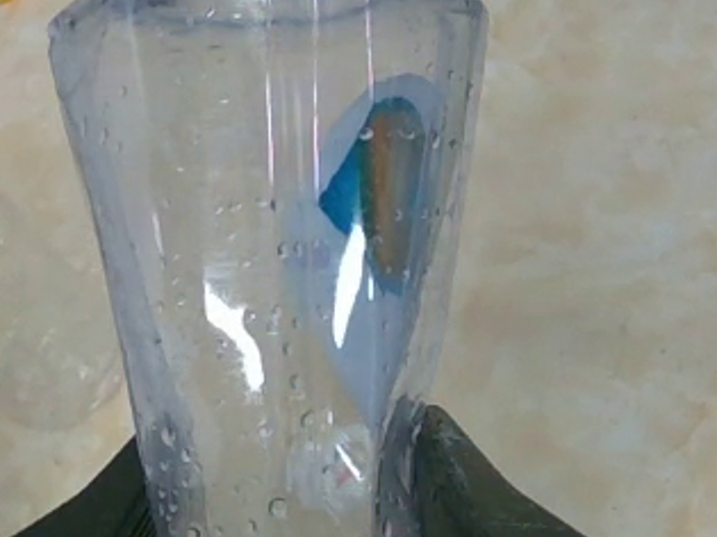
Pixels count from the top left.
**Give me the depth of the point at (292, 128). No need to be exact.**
About 4 in.

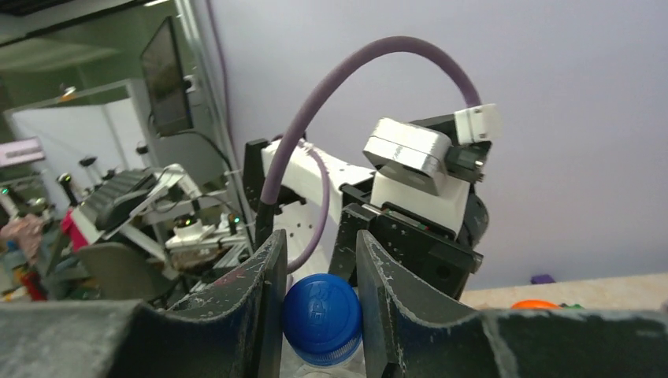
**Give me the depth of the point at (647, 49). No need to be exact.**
About 25 in.

